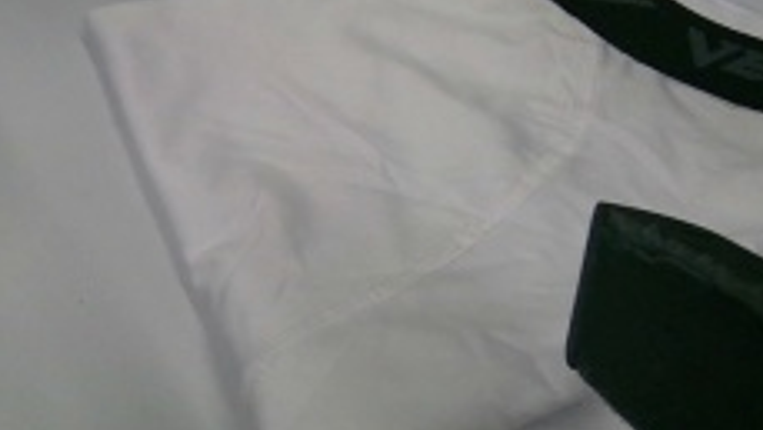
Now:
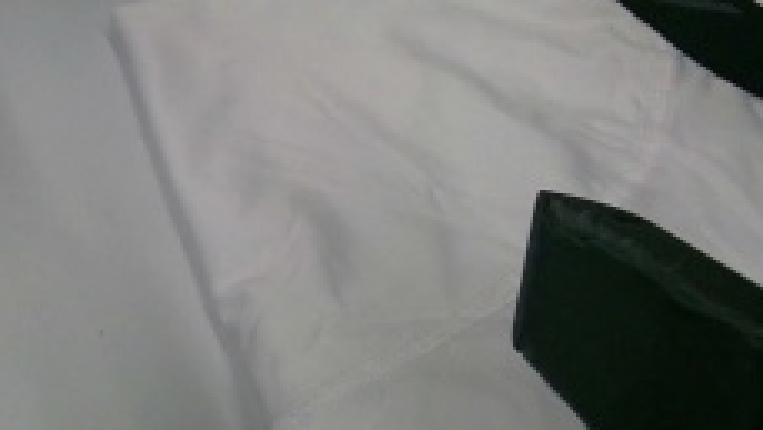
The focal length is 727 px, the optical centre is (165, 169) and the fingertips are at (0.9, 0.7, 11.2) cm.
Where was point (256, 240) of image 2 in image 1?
[224, 213]
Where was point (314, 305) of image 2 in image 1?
[279, 266]
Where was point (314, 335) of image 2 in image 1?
[279, 291]
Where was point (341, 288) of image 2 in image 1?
[303, 251]
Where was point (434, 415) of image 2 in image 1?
[389, 351]
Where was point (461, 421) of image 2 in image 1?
[413, 355]
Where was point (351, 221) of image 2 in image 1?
[311, 194]
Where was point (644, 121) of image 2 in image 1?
[574, 101]
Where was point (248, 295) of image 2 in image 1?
[217, 260]
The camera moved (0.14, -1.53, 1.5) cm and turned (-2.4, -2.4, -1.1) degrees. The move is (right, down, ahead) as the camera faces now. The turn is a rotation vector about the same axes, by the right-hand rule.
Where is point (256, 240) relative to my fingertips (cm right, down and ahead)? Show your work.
Match in image 1: (224, 213)
Lens distortion: small
Corrected for the turn = (224, 213) rotated by (2.4, 2.4, 1.1) degrees = (254, 184)
Disparity in y = 184 - 240 = -56 px
Pixels from centre = 184 - 169 = 15 px
Depth = (focal length × move down - pixels from centre × move ahead) / disparity = (727 × (-1.53) - 15 × 1.5) / (-56) = (-1112.31 - 22.5) / (-56) = -1134.81 / (-56) = 20.3 cm
Right of the camera = (x - centre x) × depth / focal length = (256 - 165) × 20.3 / 727 = 2.5 cm
Down from the camera = (y - centre y) × depth / focal length = (240 - 169) × 20.3 / 727 = 2.0 cm
Offset = (right, down, depth) - fingertips = (2.5, 2.0, 20.3) - (0.9, 0.7, 11.2) = (1.6, 1.3, 9.1) cm
Is that point where the fingertips would close? no
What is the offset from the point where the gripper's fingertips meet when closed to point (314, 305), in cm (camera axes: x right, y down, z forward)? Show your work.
Match in image 1: (279, 266)
Lens distortion: small
Corrected for the turn = (279, 266) rotated by (2.4, 2.4, 1.1) degrees = (308, 238)
Disparity in y = 238 - 305 = -67 px
Pixels from centre = 238 - 169 = 69 px
Depth = (focal length × move down - pixels from centre × move ahead) / disparity = (727 × (-1.53) - 69 × 1.5) / (-67) = (-1112.31 - 103.5) / (-67) = -1215.81 / (-67) = 18.1 cm
Right of the camera = (x - centre x) × depth / focal length = (314 - 165) × 18.1 / 727 = 3.7 cm
Down from the camera = (y - centre y) × depth / focal length = (305 - 169) × 18.1 / 727 = 3.4 cm
Offset = (right, down, depth) - fingertips = (3.7, 3.4, 18.1) - (0.9, 0.7, 11.2) = (2.8, 2.7, 6.9) cm
Is that point where the fingertips would close? no
